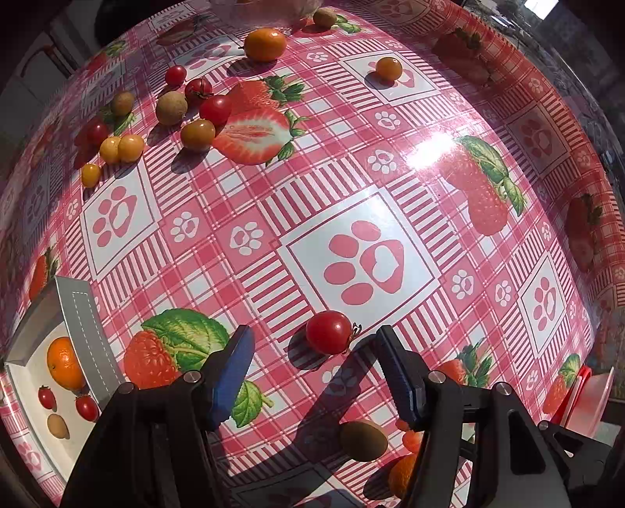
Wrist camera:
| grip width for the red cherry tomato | 2.3cm. |
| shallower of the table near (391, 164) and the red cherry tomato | The red cherry tomato. |
